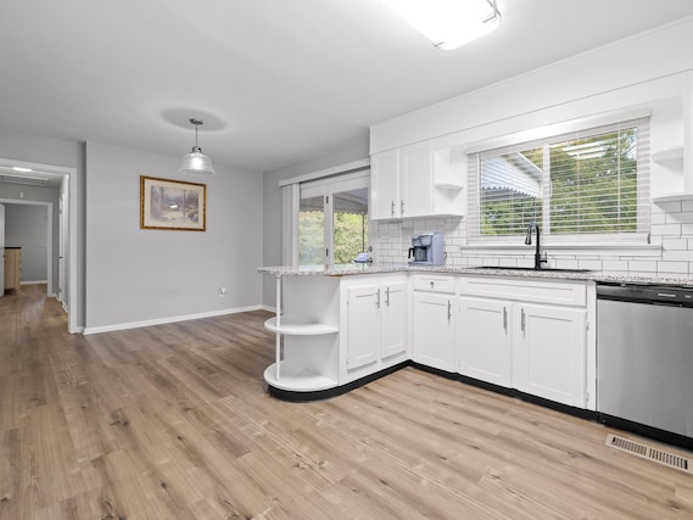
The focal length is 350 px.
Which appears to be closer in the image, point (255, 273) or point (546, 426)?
point (546, 426)

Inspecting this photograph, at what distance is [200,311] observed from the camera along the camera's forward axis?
5613 mm

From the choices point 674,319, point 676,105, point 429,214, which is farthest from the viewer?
point 429,214

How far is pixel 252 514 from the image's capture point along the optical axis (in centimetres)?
145

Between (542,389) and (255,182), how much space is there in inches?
214

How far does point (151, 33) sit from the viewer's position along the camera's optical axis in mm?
2345

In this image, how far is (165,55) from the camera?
2598 mm

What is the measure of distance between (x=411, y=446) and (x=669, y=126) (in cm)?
272

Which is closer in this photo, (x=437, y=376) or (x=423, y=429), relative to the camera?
(x=423, y=429)

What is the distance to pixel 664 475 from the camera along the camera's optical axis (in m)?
1.67

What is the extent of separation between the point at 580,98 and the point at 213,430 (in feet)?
11.1

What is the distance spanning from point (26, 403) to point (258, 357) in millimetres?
1747

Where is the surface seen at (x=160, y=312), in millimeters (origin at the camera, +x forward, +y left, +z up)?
(5184, 2734, -770)

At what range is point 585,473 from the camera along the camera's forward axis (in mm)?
1690

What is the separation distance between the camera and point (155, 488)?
1613 mm

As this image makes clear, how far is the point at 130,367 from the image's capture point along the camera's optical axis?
10.9 feet

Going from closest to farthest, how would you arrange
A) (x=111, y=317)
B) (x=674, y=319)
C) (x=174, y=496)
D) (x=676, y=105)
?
(x=174, y=496), (x=674, y=319), (x=676, y=105), (x=111, y=317)

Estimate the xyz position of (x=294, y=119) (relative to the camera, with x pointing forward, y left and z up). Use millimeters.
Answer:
(3914, 581, 1562)

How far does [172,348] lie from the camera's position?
3.90 m

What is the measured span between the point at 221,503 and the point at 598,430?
214cm

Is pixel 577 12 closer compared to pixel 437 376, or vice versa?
pixel 577 12

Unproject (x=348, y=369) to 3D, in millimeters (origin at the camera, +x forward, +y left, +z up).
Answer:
(2695, -21, -843)

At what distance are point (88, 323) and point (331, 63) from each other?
4394mm
